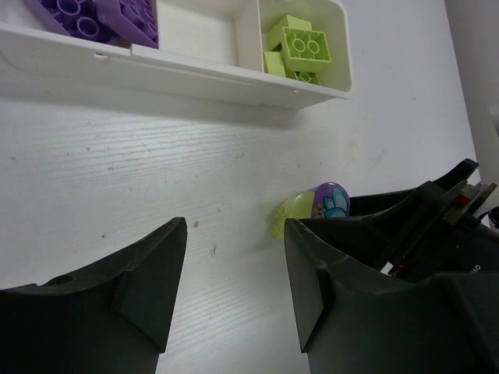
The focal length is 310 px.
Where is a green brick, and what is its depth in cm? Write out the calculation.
Pixel: (306, 51)
Edges: (306, 30), (306, 71)
Size in the image = 71 − 30 = 41 px
True size ≈ 3.6 cm
Depth = focal length × true size ÷ size in the image = 310 × 3.6 ÷ 41 = 27.2 cm
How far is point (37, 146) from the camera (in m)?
0.20
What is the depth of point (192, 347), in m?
0.24
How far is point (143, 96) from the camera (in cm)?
23.9
